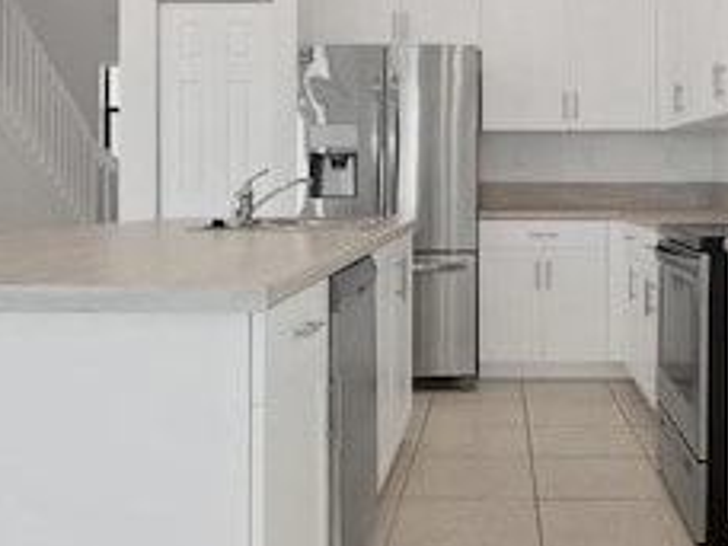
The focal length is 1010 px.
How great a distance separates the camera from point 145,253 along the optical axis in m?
2.15

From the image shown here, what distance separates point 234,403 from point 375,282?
1.36m

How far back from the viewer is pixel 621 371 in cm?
530

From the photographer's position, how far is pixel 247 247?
2.40 m

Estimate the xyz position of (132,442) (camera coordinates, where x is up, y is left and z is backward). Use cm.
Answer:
(-25, 35, -157)

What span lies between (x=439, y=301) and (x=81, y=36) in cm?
531

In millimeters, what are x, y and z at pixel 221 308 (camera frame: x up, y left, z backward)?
(-49, 210, -1523)

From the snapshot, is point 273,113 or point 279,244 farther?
point 273,113

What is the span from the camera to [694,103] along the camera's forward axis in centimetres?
460

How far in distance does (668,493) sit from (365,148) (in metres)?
2.40

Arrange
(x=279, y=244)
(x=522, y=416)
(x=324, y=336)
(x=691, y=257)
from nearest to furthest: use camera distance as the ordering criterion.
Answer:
(x=324, y=336), (x=279, y=244), (x=691, y=257), (x=522, y=416)

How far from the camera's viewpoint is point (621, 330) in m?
5.13

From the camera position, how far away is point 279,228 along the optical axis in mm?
3364

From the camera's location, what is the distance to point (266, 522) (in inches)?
63.5

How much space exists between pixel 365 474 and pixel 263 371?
1.13m

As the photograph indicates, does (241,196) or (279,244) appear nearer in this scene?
(279,244)

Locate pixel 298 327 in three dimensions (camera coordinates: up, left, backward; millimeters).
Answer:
(-94, 115, -1835)

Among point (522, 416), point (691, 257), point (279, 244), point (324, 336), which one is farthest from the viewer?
point (522, 416)

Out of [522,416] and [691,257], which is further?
[522,416]

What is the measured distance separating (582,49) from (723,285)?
2.84 metres

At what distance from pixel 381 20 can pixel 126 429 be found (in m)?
4.19

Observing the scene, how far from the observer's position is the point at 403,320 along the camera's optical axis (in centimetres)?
403

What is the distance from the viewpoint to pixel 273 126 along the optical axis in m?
5.15
